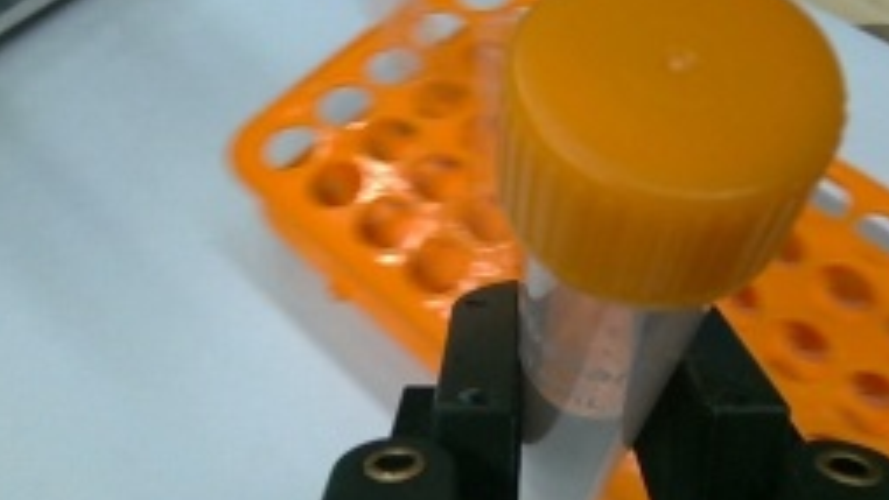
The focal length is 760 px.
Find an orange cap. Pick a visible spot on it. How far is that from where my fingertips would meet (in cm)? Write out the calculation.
Where the fingertips would meet: pixel (559, 345), depth ≈ 11.2 cm
Orange cap: pixel (673, 89), depth ≈ 4.7 cm
Forward = object depth - fingertip depth = 4.7 - 11.2 = -6.5 cm
Right of the fingertips ≈ 0.2 cm
Down from the fingertips ≈ -2.1 cm
Total distance = sqrt(forward^2 + right^2 + down^2) = sqrt((-6.5)^2 + 0.2^2 + (-2.1)^2) = 6.8 cm
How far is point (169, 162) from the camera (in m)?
0.303
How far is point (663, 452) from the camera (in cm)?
8.9
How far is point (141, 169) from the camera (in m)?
0.303
